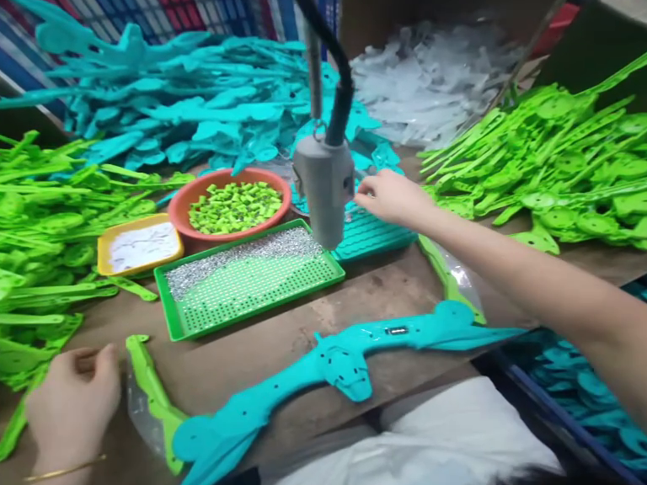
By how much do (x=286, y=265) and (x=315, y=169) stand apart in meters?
0.26

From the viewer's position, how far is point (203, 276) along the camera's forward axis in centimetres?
40.9

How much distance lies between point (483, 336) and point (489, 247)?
5.85 inches

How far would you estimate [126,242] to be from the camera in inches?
17.37

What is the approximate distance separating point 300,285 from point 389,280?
0.13m

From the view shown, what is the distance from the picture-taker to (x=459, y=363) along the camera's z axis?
32.4cm

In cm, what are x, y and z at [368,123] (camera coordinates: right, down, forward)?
(8.4, -29.1, 48.8)

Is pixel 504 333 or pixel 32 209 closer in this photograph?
pixel 504 333

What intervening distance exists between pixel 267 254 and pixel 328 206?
0.755ft

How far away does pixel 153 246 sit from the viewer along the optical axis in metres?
0.43

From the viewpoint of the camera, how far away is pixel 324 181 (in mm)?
193

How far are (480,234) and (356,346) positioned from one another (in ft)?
0.71

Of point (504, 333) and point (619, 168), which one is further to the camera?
point (619, 168)

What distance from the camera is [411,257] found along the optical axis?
1.375 ft

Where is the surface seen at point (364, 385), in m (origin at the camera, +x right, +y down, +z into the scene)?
(0.045, 0.204, 0.291)

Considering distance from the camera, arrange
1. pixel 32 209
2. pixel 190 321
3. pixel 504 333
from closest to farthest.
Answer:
pixel 504 333
pixel 190 321
pixel 32 209

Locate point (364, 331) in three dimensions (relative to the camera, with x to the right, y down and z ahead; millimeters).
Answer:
(50, 145, 331)

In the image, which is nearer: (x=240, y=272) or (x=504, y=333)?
(x=504, y=333)

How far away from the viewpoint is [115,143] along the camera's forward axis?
0.51m

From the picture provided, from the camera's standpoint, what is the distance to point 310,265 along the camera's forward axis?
40.7 centimetres

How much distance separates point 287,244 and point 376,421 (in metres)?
0.43

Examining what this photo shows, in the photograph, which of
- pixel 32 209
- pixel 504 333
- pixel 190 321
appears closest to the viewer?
pixel 504 333

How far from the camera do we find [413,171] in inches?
20.69
